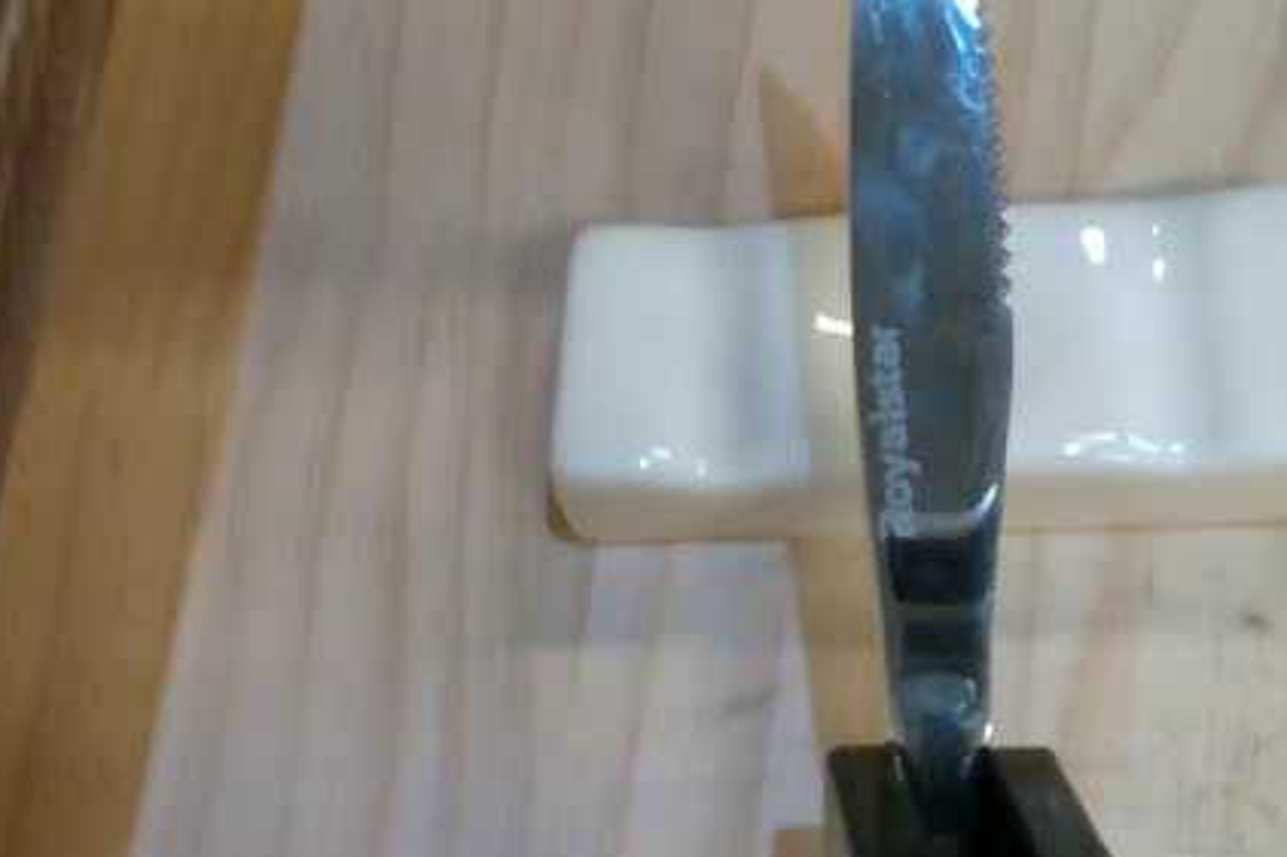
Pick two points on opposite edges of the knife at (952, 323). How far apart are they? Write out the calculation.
Real span ≈ 1.3 cm
Endpoints: (856, 328), (1009, 321)
Span in pixels = √((1009 − 856)² + (328 − 321)²) = 153 px
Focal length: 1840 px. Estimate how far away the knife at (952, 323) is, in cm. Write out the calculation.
Distance = focal length × real span ÷ span in pixels = 1840 × 1.3 ÷ 153 = 15.6 cm
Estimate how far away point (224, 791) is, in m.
0.265
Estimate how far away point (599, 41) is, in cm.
28.9
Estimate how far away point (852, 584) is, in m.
0.256
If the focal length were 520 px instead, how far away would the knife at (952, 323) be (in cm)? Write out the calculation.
Distance = focal length × real span ÷ span in pixels = 520 × 1.3 ÷ 153 = 4.4 cm
